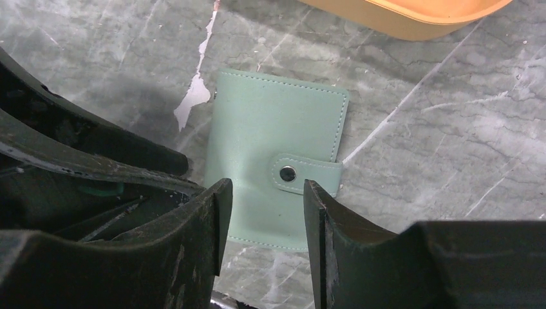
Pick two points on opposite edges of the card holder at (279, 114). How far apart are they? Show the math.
Physical size ≈ 10.4 cm
Edge pixels: (261, 246), (286, 79)
Size in pixels = √((286 - 261)² + (246 - 79)²) = 169 px
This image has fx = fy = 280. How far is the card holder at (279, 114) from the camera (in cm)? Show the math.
Distance from the camera = focal length × physical size / size in pixels = 280 × 10.4 / 169 = 17.2 cm
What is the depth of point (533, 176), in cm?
16.3
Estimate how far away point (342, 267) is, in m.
0.067
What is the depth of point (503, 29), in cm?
15.2
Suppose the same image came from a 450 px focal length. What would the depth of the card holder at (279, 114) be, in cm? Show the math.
Distance from the camera = focal length × physical size / size in pixels = 450 × 10.4 / 169 = 27.7 cm
